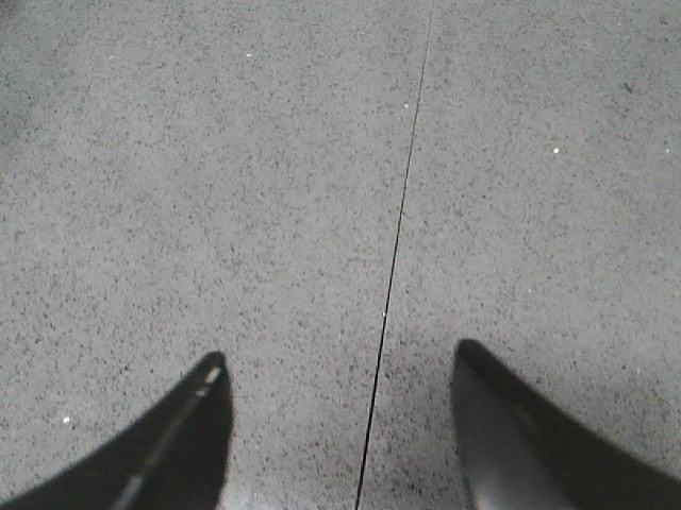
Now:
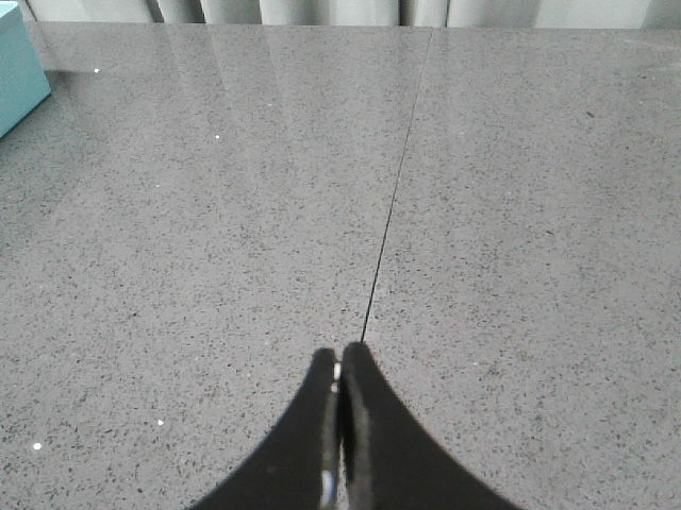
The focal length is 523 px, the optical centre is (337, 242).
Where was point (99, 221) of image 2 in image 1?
[65, 236]
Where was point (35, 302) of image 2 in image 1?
[11, 351]
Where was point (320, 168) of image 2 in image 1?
[316, 162]
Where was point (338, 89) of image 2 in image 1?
[332, 32]
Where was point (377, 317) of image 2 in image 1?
[387, 377]
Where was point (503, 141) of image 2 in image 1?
[527, 128]
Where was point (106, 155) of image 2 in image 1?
[58, 132]
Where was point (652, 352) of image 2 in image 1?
[665, 426]
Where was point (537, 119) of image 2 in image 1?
[567, 93]
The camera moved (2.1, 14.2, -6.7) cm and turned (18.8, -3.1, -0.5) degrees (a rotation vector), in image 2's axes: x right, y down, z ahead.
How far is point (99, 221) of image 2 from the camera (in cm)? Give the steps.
Same point in image 1: (65, 236)
Lens distortion: small
Without the rotation = (65, 236) rotated by (-18.8, 3.1, 0.5) degrees = (87, 409)
Shift in y = 409 - 221 = 188 px
Pixels from centre = 409 - 242 = 167 px
Depth = (focal length · move down - pixels from centre · move ahead) / shift = (523 · 14.2 - 167 · (-6.7)) / 188 = (7426.6 - (-1118.9)) / 188 = 8545.5 / 188 = 45.5 cm
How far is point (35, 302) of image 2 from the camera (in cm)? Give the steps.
Same point in image 1: (11, 351)
Lens distortion: small
Without the rotation = (11, 351) rotated by (-18.8, 3.1, 0.5) degrees = (8, 540)
Shift in y = 540 - 302 = 238 px
Pixels from centre = 540 - 242 = 298 px
Depth = (focal length · move down - pixels from centre · move ahead) / shift = (523 · 14.2 - 298 · (-6.7)) / 238 = (7426.6 - (-1996.6)) / 238 = 9423.2 / 238 = 39.6 cm
